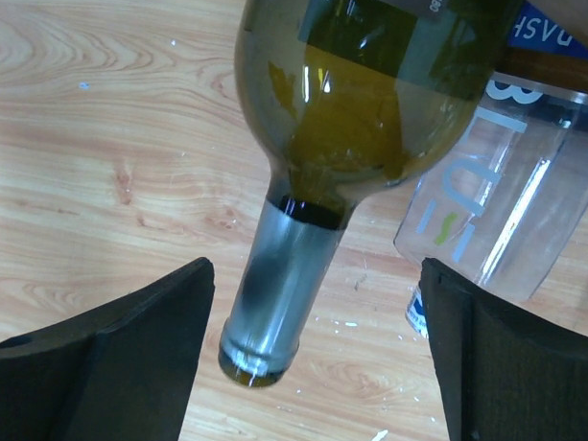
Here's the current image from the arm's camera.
Relative to the camera, is the surface at (378, 11) nearer than the surface at (181, 197)? Yes or no?
Yes

How far would I have to move to get from the green wine bottle at (352, 111) to the surface at (505, 157) in a straight line? Tell me briefly.
9.8cm

Which is closer to the camera if you compare the surface at (505, 157) and the surface at (353, 120)? Tell me briefly.
Going with the surface at (353, 120).

camera to the green wine bottle at (352, 111) distance pls
Tell me briefly.
About 10.7cm.

